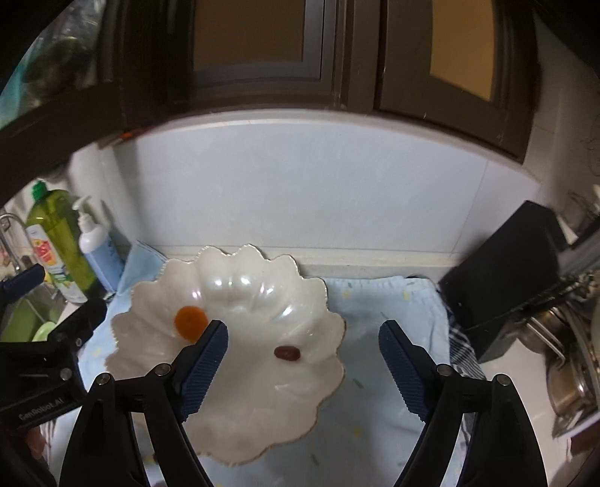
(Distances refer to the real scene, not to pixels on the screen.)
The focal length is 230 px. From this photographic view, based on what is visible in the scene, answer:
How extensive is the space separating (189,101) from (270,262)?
1.071ft

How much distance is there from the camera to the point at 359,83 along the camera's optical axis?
247 millimetres

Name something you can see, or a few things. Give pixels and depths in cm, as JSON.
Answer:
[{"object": "scalloped white dish", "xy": [240, 431], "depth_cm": 18.1}, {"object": "reddish date-like fruit", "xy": [287, 352], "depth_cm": 26.1}]

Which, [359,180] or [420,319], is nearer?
[359,180]

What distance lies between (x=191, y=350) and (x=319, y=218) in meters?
0.264

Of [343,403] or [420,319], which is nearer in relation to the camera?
[343,403]

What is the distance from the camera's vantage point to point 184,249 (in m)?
0.351

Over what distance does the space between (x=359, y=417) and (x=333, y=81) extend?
1.581ft

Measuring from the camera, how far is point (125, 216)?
302mm

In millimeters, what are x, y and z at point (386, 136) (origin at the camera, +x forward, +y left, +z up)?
(240, -101, 147)

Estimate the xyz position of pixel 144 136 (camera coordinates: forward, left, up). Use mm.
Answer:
(225, 213, 164)

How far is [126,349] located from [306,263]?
0.290m

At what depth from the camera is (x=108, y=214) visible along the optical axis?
295 mm

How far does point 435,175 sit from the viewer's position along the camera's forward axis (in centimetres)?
27.0

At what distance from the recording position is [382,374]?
0.843 ft

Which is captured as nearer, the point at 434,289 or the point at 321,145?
the point at 321,145

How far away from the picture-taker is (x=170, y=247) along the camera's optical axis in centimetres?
34.9

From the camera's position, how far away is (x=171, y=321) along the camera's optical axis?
28.7 centimetres
